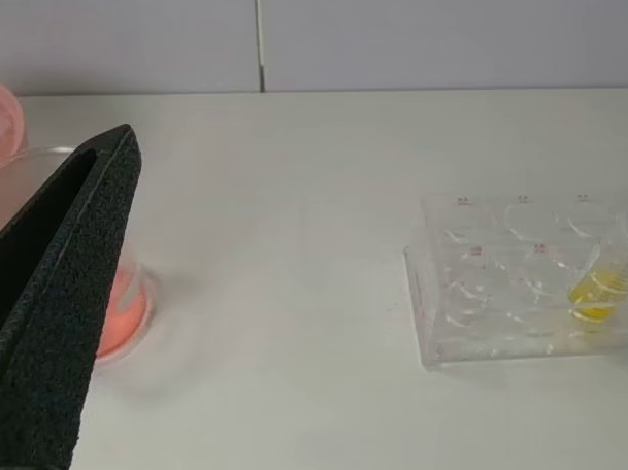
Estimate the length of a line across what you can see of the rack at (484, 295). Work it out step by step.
Real size ≈ 9.9 cm
Edge pixels: (560, 194), (574, 354)
Apparent size = √((574 − 560)² + (354 − 194)²) = 161 px
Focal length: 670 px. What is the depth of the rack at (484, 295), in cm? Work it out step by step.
Depth = focal length × real size ÷ apparent size = 670 × 9.9 ÷ 161 = 41.2 cm
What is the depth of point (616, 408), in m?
0.385
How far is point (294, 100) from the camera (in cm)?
56.2
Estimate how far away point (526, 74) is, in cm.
57.3
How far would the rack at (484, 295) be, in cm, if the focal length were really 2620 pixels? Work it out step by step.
Depth = focal length × real size ÷ apparent size = 2620 × 9.9 ÷ 161 = 161.1 cm
